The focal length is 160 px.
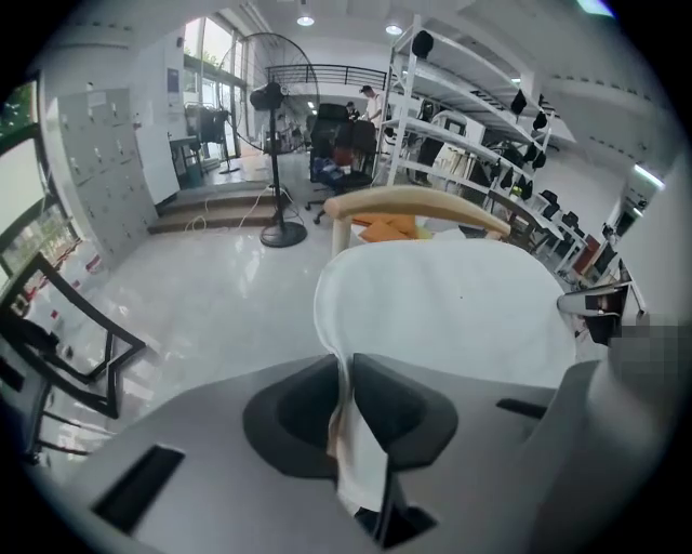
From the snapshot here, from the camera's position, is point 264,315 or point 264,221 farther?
point 264,221

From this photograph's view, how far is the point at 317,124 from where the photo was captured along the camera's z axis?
1361 millimetres

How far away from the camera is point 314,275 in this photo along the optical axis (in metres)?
1.099

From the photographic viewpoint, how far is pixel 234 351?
668 millimetres

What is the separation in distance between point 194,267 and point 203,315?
0.529m

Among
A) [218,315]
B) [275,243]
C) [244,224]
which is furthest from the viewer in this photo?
[244,224]

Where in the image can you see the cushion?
[454, 315]

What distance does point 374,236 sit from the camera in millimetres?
952

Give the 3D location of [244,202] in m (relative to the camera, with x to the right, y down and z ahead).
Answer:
(-1.145, -0.771, 1.634)

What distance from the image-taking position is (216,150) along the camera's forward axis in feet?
9.685

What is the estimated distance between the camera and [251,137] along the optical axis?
4190 millimetres

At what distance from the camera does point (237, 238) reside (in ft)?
4.386

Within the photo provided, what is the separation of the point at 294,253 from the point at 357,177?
96.7 centimetres

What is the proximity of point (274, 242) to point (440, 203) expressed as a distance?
1293mm

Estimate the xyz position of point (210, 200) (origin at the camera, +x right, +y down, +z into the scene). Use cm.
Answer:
(-162.8, -84.0, 156.5)

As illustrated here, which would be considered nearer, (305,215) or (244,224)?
(244,224)

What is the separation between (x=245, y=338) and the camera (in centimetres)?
72.7

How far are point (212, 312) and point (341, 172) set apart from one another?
1.494 m
